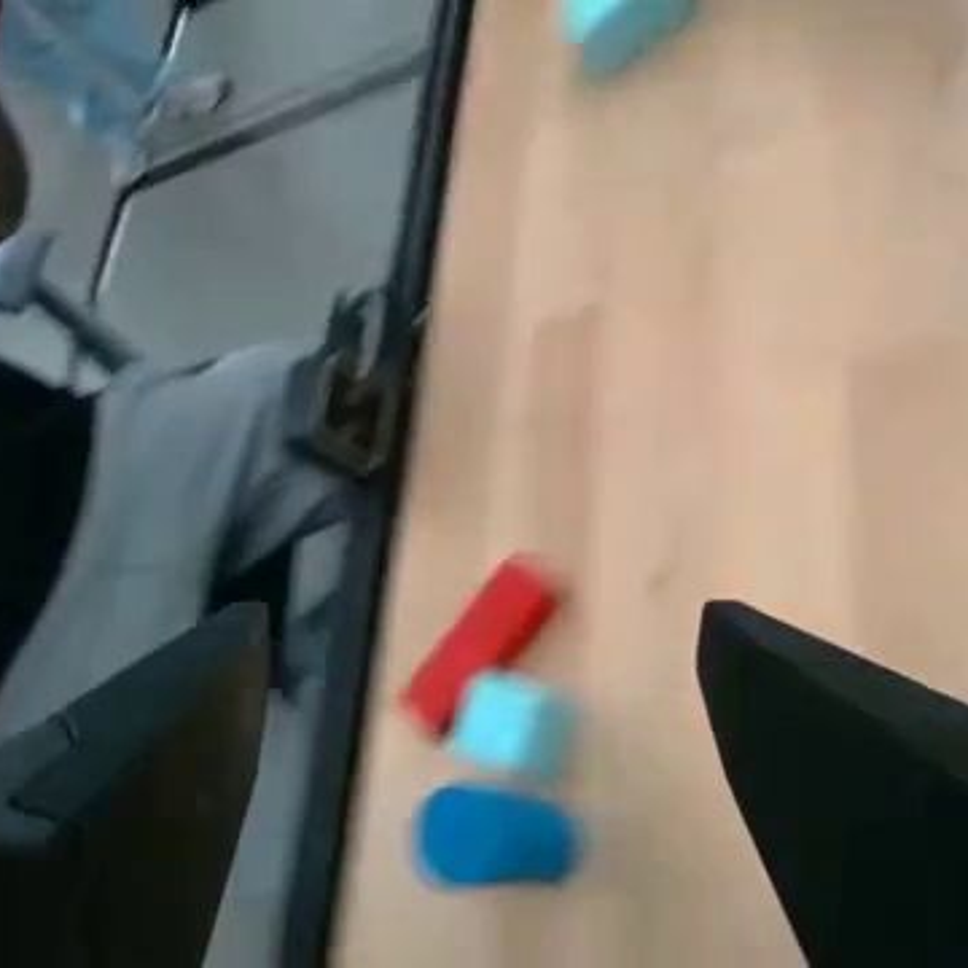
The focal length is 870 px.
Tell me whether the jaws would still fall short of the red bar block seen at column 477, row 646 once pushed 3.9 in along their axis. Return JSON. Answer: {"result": true}
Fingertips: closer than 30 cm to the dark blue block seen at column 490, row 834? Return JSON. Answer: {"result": true}
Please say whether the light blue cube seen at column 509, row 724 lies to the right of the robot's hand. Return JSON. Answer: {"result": true}
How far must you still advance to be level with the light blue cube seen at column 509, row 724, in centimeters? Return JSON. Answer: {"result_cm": 15.6}
